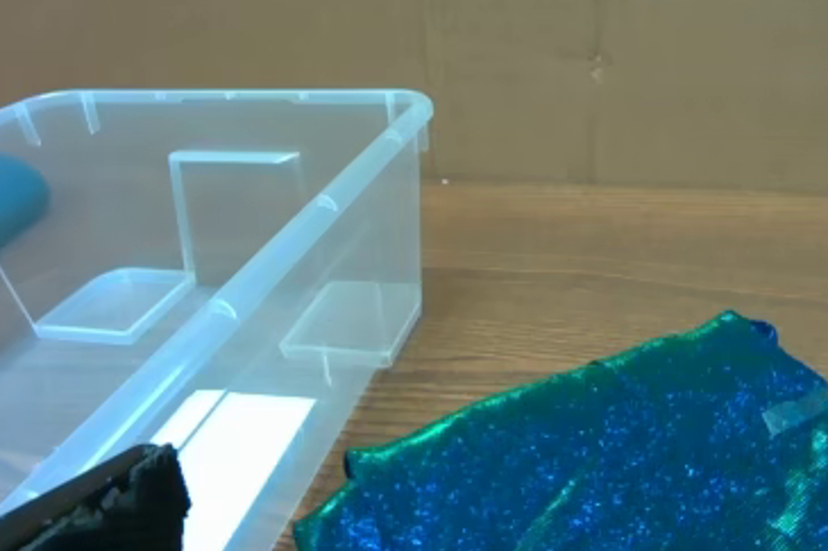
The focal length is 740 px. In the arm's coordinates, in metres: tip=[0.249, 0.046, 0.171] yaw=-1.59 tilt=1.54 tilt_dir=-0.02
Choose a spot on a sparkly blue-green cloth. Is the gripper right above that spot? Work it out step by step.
Sparkly blue-green cloth: at (690, 495)
Spot straight below the gripper: below the picture
Offset right in the picture ≈ 0.061 m
Offset up in the picture ≈ 0.152 m
Picture right, in the arm's axes = (cos(yaw), sin(yaw)) = (cos(-1.59), sin(-1.59)) = (-0.019, -1.000)
Picture up, in the arm's axes = (-sin(yaw), cos(yaw)) = (1.000, -0.019)
Move = offset right · picture right + offset up · picture up = 0.061 · (-0.019, -1.000) + 0.152 · (1.000, -0.019) = (0.151, -0.064) m
Target = tip + move = (0.249, 0.046) + (0.151, -0.064) = (0.400, -0.018) m
Distance to move = √(0.151² + (-0.064)²) = 0.164 m
Lined up (within 0.02 m)? 0.164 ≥ 0.02, so no
